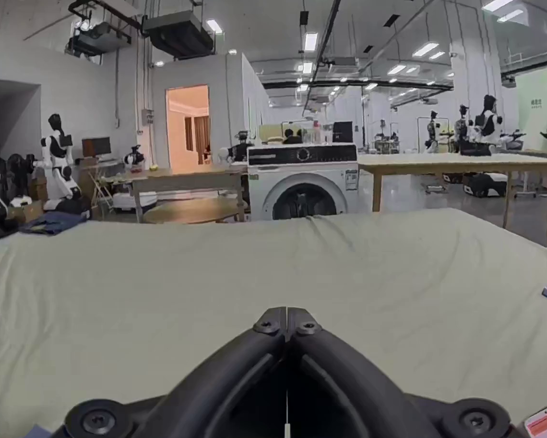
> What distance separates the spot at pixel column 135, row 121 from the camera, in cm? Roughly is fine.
~538 cm
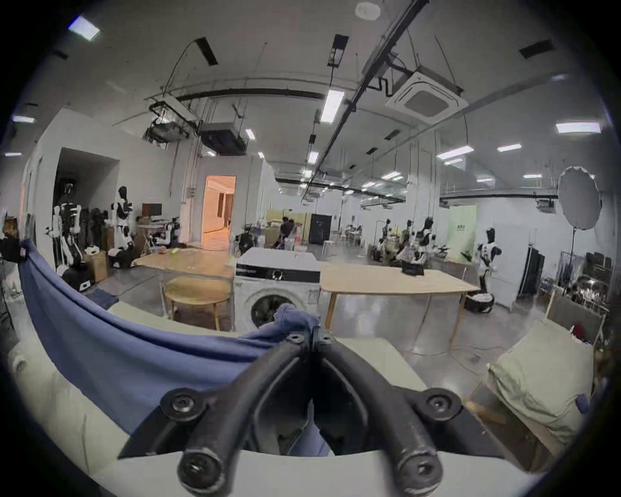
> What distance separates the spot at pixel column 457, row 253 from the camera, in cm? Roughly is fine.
~358 cm
